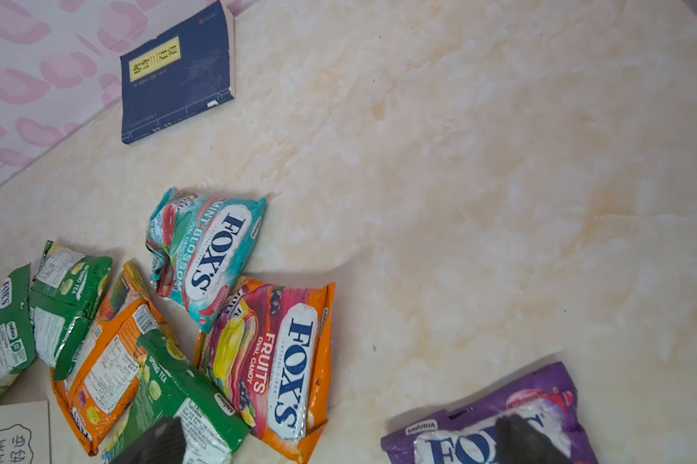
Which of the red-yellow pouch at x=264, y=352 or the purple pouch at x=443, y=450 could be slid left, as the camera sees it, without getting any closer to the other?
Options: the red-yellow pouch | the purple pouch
the red-yellow pouch
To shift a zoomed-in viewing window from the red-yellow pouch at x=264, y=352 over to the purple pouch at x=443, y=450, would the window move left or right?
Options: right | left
right
